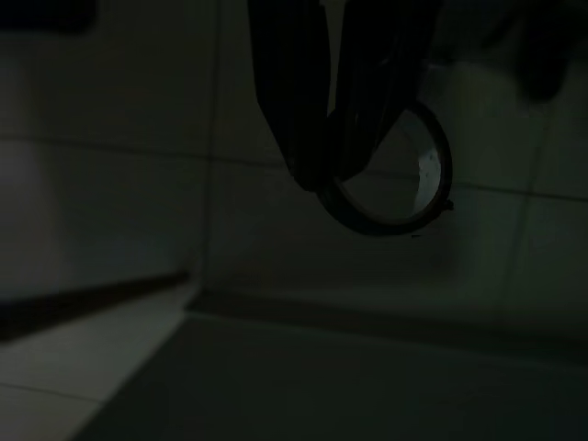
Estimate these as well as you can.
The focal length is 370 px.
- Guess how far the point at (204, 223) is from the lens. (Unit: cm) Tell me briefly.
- I'd say 75.6 cm.
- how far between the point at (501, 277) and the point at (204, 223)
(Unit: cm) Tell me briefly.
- roughly 59.0 cm
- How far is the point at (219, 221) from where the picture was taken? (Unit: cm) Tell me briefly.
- 74.7 cm.
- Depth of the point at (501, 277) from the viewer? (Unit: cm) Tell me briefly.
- That's 68.2 cm.
